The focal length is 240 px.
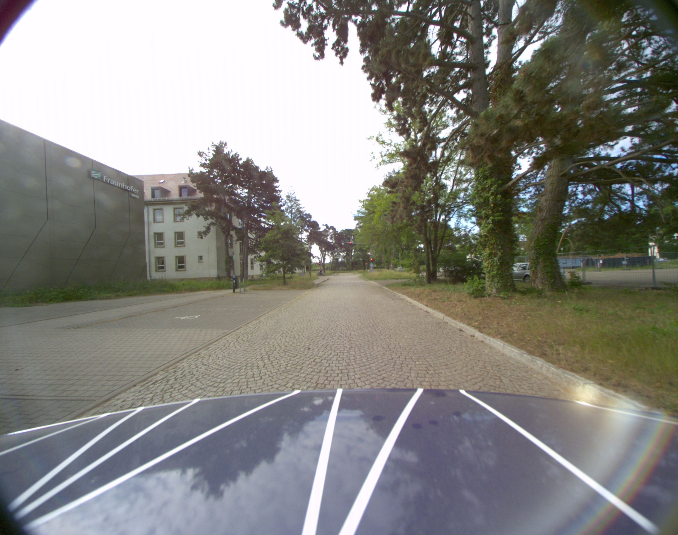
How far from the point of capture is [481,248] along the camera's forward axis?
8037mm

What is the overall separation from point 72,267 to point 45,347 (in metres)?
14.7

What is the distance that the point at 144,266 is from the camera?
70.4 ft

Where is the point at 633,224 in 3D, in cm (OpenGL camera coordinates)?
(1386, 216, -1126)

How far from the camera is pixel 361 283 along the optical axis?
2510 centimetres

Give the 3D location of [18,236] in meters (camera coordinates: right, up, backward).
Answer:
(-17.96, 1.89, -13.29)

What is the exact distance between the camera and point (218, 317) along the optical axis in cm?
927

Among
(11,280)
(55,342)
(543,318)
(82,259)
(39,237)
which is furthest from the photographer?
(82,259)

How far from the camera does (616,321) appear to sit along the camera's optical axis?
5078 mm

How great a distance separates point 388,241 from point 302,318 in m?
11.9

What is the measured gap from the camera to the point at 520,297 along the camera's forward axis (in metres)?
7.84

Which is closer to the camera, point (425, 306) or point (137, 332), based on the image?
point (137, 332)

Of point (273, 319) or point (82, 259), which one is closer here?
point (273, 319)

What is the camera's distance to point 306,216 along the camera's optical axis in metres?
66.4

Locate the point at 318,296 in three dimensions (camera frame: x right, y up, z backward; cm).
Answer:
(-137, -166, -1482)

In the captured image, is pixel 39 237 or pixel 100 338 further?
pixel 39 237

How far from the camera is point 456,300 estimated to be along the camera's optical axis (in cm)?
890

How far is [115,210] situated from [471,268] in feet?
88.2

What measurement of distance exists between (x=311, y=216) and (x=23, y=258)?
186ft

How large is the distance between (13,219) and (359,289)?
20686 mm

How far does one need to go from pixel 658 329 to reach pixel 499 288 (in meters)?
3.49

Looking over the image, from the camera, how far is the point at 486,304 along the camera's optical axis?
787 centimetres

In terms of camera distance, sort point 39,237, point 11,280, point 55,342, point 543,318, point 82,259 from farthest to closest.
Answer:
point 82,259, point 39,237, point 11,280, point 55,342, point 543,318
